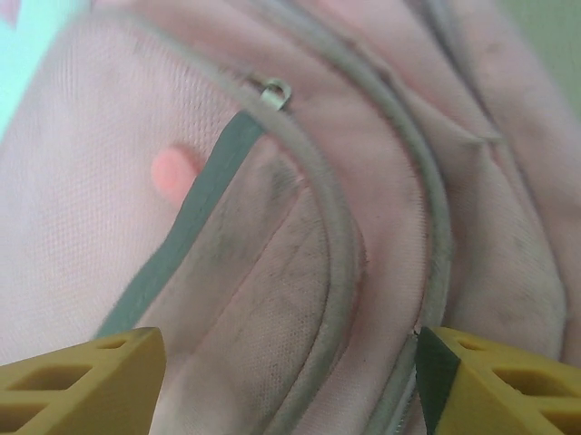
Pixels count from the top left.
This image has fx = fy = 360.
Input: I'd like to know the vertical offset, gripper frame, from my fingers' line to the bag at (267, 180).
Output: up: 3.7cm
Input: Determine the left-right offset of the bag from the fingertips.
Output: left: 0.7cm
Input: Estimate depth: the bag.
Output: 9.7cm
